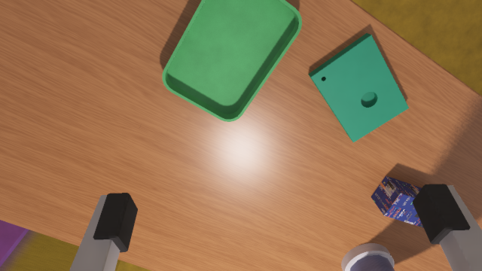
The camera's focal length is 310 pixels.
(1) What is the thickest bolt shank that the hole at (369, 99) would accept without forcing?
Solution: 2.2 centimetres
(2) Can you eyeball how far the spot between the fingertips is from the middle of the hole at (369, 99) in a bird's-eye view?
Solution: 18.8 centimetres
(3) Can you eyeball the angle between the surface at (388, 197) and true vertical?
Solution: 0°
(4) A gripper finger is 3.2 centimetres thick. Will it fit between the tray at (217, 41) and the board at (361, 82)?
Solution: yes
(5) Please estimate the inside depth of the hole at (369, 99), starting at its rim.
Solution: 0.9 centimetres
